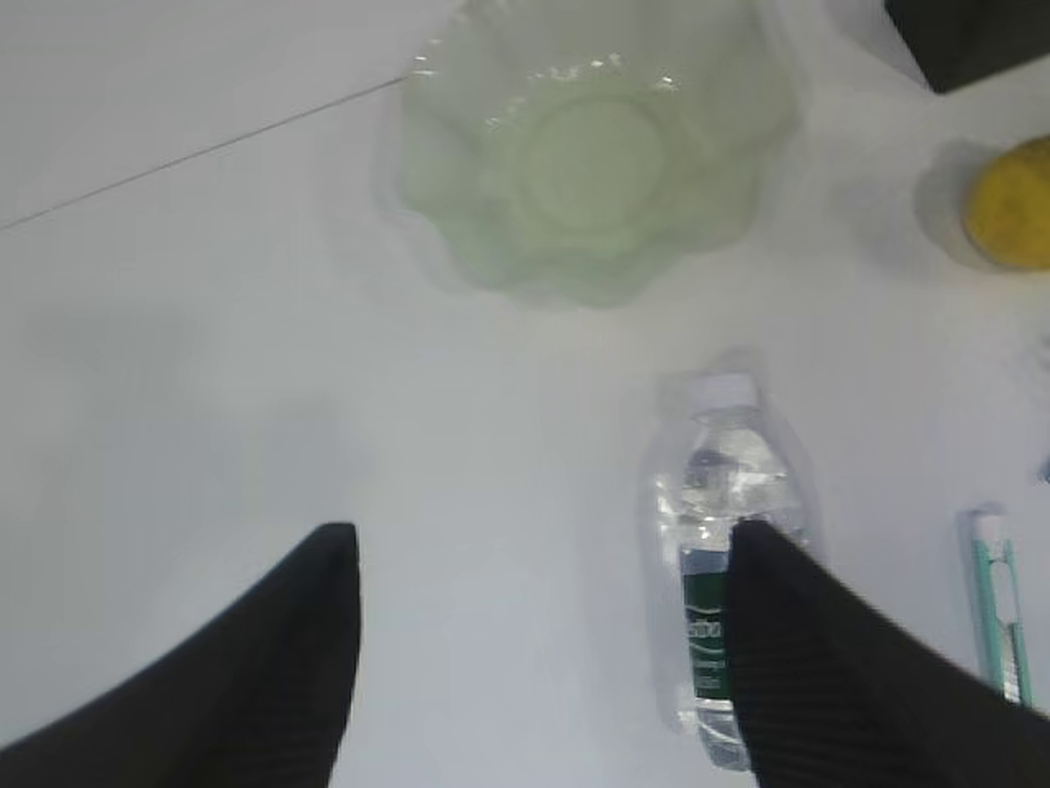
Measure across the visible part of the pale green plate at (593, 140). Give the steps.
Actual size ≈ 20.5 cm
Edge pixels: (402, 152), (770, 152)
Apparent size = 770 − 402 = 368 px
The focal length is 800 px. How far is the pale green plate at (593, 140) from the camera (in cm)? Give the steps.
Distance from the camera = focal length × actual size ÷ apparent size = 800 × 20.5 ÷ 368 = 44.6 cm
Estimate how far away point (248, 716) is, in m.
0.078
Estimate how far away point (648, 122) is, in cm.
48.6
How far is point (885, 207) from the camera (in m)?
0.448
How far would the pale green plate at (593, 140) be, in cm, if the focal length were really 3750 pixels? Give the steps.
Distance from the camera = focal length × actual size ÷ apparent size = 3750 × 20.5 ÷ 368 = 208.9 cm
